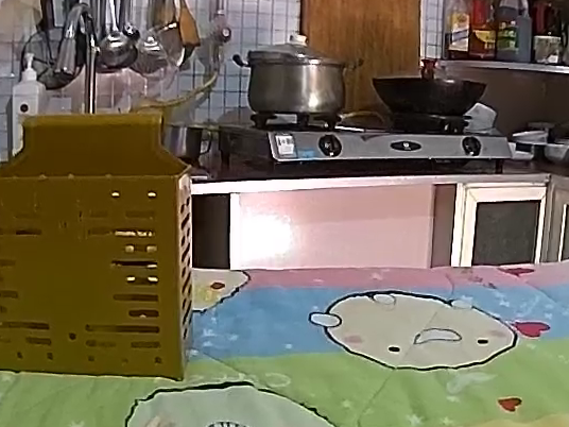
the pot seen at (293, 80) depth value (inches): 60.0
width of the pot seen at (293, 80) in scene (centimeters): 23.1
